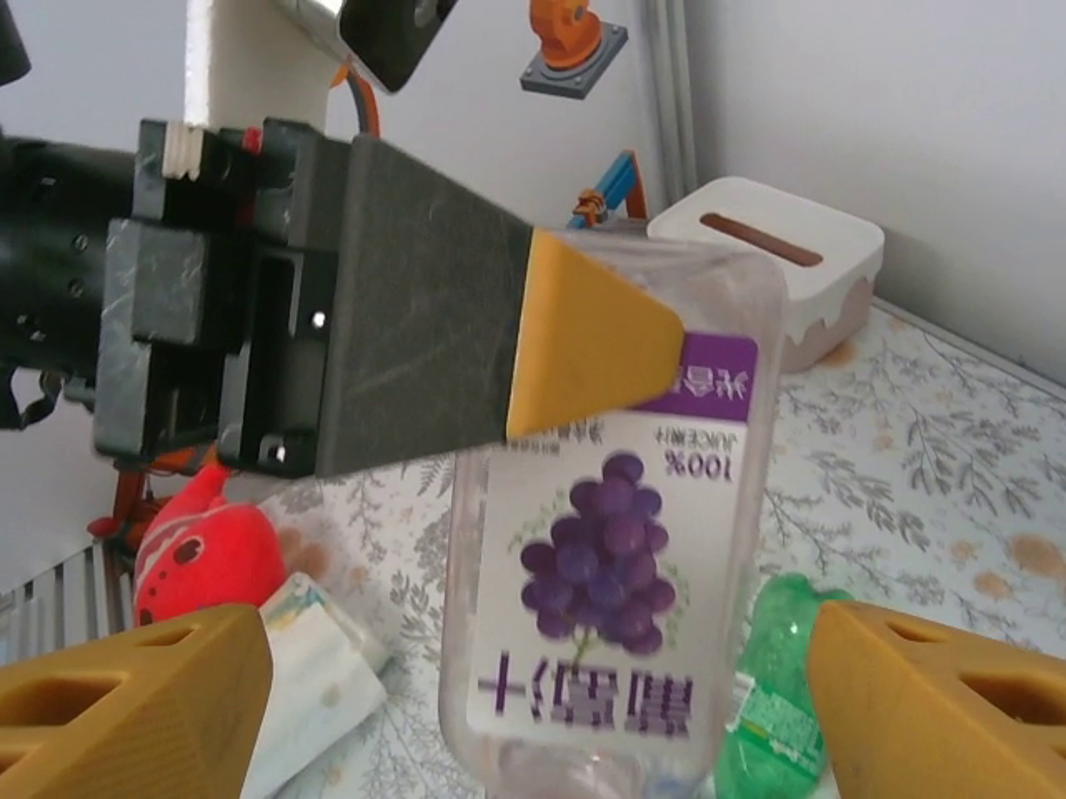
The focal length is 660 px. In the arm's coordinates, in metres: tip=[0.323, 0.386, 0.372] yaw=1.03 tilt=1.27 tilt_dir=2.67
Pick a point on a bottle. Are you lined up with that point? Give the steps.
Bottle: at (605, 531)
Where the gripper would land, going straight down: (615, 785)
Gap right in the image ≈ 0.008 m
Gap up in the image ≈ 0.036 m
Image right, in the arm's axes = (cos(yaw), sin(yaw)) = (cos(1.03), sin(1.03)) = (0.515, 0.857)
Image up, in the arm's axes = (-sin(yaw), cos(yaw)) = (-0.857, 0.515)
Move = gap right * image right + gap up * image up = 0.008 * (0.515, 0.857) + 0.036 * (-0.857, 0.515) = (-0.027, 0.025) m
Goal = tip + move = (0.323, 0.386) + (-0.027, 0.025) = (0.296, 0.411) m
Distance to move = sqrt((-0.027)^2 + 0.025^2) = 0.037 m
Lined up (within 0.02 m)? 0.037 >= 0.02, so no
